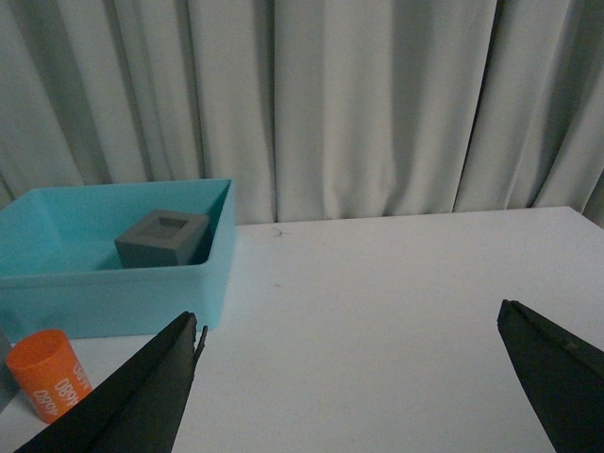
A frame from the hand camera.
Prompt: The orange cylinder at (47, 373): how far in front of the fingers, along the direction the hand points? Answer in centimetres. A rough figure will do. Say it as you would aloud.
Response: fifteen centimetres

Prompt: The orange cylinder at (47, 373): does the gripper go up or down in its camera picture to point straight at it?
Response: down

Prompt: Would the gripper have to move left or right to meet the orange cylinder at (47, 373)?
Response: left

